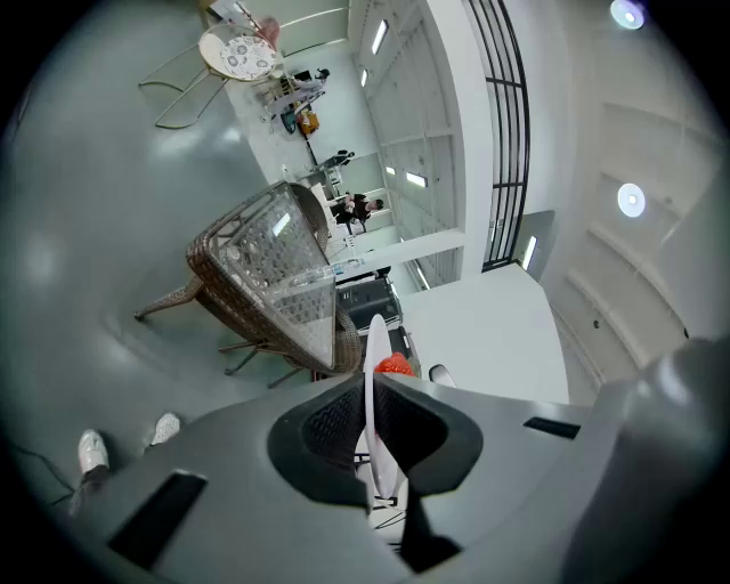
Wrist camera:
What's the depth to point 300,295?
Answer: About 58.0 cm.
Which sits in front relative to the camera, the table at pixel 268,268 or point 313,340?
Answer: The table at pixel 268,268.
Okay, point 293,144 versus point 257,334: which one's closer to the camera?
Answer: Point 257,334.
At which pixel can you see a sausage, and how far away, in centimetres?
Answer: I'd need a view that shows the sausage, and this one doesn't.
